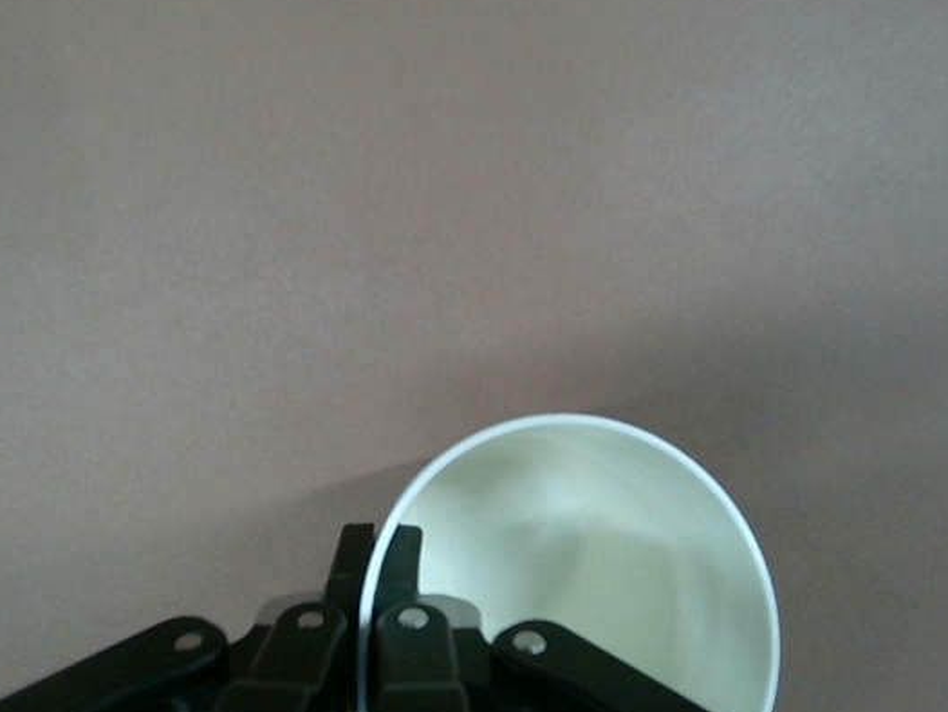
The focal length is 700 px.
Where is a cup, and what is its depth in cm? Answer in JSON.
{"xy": [571, 519], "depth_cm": 19.4}
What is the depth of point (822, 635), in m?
0.213
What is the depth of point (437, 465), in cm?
14.4
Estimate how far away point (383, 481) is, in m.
0.217
